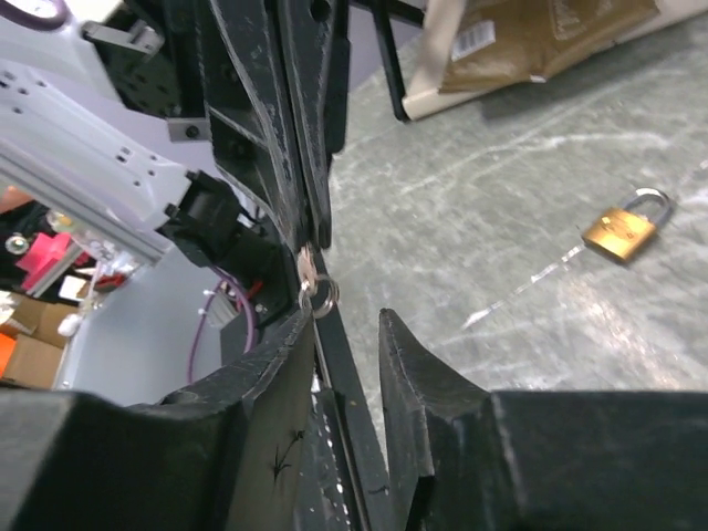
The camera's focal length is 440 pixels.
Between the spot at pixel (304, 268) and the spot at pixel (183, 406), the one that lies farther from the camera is the spot at pixel (304, 268).
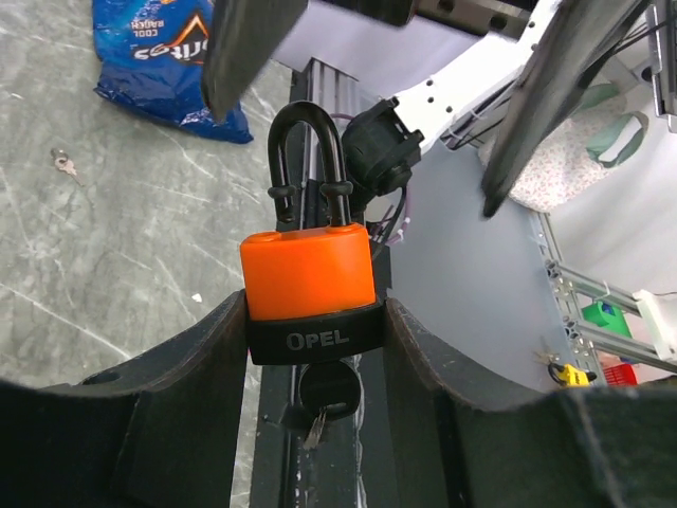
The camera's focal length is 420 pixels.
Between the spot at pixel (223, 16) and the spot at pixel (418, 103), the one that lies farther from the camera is the spot at pixel (418, 103).
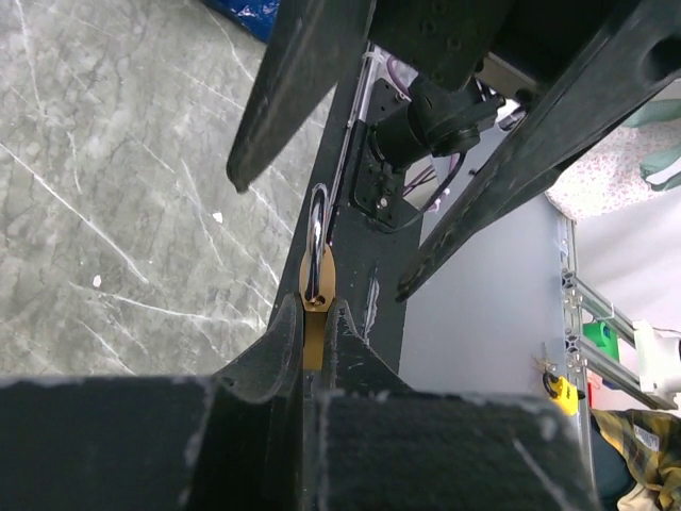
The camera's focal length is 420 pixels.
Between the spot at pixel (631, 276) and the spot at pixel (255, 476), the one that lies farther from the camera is the spot at pixel (631, 276).
